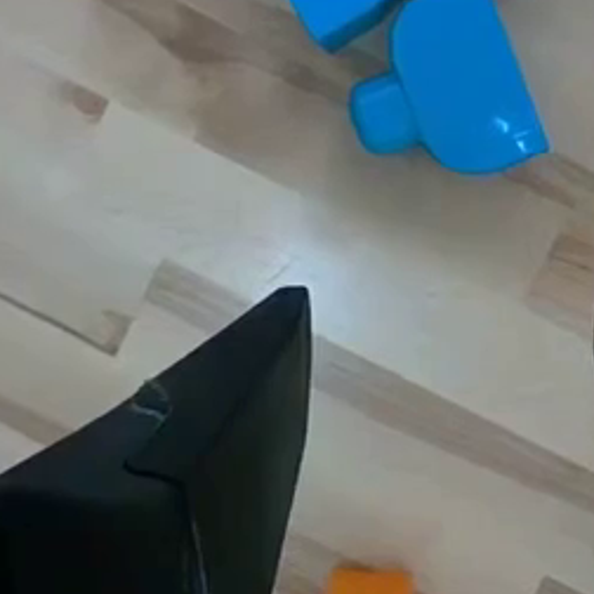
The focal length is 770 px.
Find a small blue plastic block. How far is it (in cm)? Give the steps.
Location: (453, 104)
Edges: (403, 6), (465, 170)
Span in the image = sqrt((465 - 403)^2 + (170 - 6)^2) = 175 px
Real span: about 5.7 cm
Distance = focal length * real span / span in the image = 770 * 5.7 / 175 = 25.1 cm
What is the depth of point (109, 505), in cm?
4.5
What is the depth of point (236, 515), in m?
0.07
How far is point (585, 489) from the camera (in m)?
0.29
